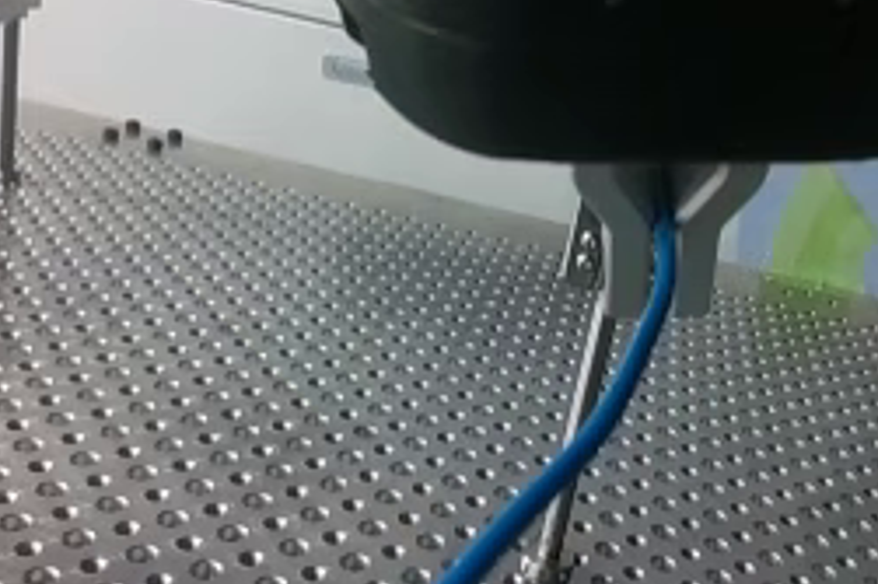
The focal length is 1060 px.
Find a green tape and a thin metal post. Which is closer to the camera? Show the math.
Green tape: pixel (827, 232), depth ~ 74.8 cm
Thin metal post: pixel (543, 568), depth ~ 34.9 cm
Depths: 34.9 < 74.8
Closer to the camera: thin metal post
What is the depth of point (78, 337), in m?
0.440
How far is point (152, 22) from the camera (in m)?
1.184
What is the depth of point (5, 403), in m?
0.385
